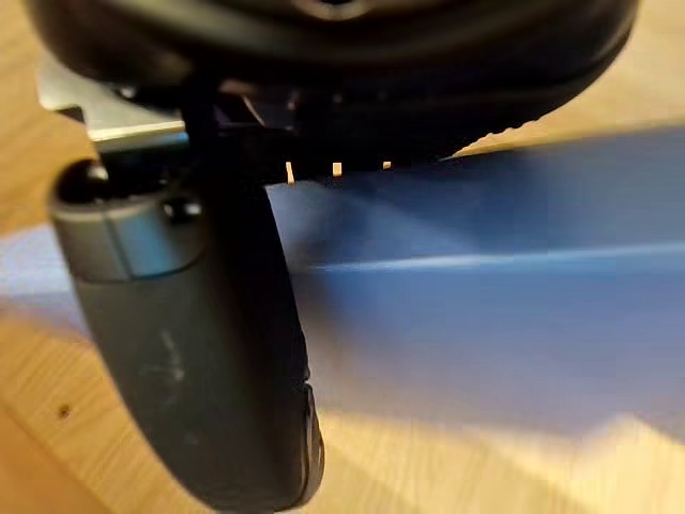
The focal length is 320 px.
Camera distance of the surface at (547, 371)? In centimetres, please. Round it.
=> It's about 12 centimetres away.
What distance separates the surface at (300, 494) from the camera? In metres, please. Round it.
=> 0.08 metres or so.
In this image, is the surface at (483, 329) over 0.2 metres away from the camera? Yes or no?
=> No
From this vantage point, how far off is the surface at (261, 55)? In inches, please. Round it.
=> It's about 2 inches away.
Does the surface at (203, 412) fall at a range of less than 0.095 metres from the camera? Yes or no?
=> Yes
